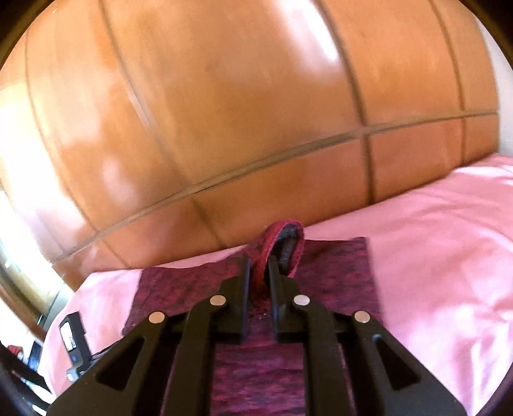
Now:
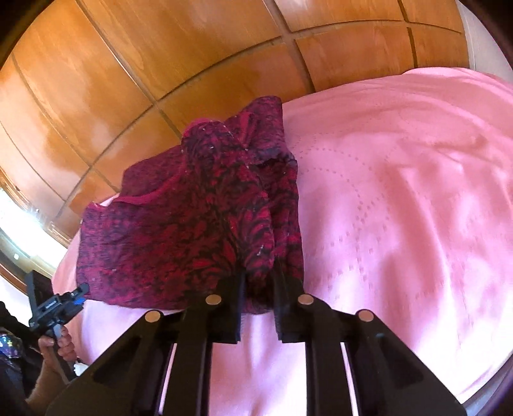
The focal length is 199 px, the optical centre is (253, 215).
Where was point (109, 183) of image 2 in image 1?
[117, 258]
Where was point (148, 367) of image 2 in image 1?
on the gripper
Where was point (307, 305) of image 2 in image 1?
on the gripper
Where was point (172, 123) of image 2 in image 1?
[209, 216]
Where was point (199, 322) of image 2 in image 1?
on the gripper
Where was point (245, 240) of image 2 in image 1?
moved
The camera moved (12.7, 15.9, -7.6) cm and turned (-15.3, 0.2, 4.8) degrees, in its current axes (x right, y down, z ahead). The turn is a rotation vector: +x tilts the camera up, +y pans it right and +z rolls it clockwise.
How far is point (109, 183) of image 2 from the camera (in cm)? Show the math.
Match in image 1: (117, 258)
Lens distortion: too large to triangulate
Depth ~ 62.4 cm
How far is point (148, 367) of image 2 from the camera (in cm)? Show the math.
Match in image 1: it moves with the camera, so can't triangulate
Depth ~ 4.4 cm
